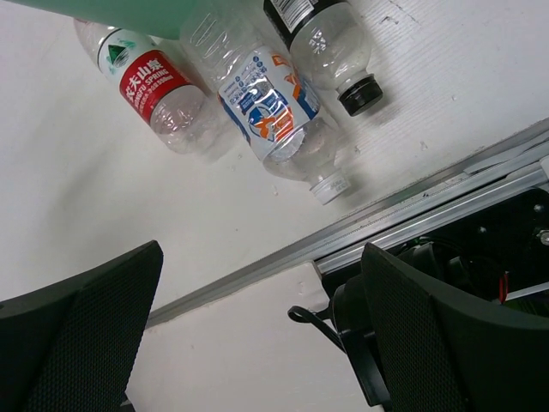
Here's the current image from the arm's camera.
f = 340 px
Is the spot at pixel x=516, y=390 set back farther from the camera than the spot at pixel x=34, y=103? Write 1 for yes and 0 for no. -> 0
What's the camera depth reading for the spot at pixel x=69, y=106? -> Somewhere near 45 centimetres.
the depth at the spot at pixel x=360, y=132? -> It's 29 centimetres away.
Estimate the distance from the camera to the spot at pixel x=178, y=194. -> About 40 centimetres.
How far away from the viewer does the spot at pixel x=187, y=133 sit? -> I'd say 32 centimetres.
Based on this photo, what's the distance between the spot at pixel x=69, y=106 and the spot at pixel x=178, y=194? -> Approximately 21 centimetres.
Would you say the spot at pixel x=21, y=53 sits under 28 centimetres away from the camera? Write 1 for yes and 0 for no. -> 0
